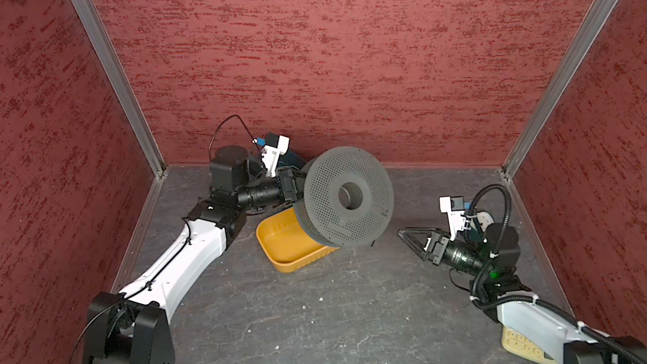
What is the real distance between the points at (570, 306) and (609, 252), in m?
0.211
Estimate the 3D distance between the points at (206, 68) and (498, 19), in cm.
74.8
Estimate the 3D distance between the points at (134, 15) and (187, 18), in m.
0.128
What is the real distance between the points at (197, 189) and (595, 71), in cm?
113.9
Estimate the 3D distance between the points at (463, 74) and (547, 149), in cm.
35.3
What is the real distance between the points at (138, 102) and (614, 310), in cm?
134.4
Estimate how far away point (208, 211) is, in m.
0.629
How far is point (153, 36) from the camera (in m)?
0.926
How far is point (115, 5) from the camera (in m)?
0.875
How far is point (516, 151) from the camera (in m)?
1.184
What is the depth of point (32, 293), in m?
0.735
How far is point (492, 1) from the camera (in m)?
0.854
